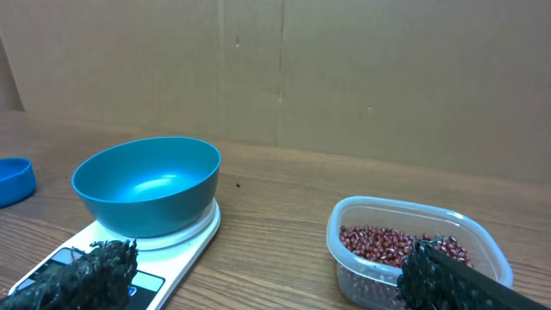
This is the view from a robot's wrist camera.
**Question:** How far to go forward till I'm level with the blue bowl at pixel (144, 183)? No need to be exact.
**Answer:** About 27 centimeters.

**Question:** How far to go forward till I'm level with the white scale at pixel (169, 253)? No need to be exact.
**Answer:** About 16 centimeters.

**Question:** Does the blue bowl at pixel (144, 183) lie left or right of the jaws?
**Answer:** Left.

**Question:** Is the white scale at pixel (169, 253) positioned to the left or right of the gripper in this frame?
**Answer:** Left.

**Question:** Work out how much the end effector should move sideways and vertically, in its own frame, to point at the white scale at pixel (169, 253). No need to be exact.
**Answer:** Left by 12 centimeters / down by 16 centimeters.

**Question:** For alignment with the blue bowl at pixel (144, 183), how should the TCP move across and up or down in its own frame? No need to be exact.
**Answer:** Left by 19 centimeters / down by 13 centimeters.

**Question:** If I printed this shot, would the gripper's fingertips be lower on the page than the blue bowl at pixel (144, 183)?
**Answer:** Yes.

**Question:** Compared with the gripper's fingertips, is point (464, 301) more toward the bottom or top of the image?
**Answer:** Bottom.

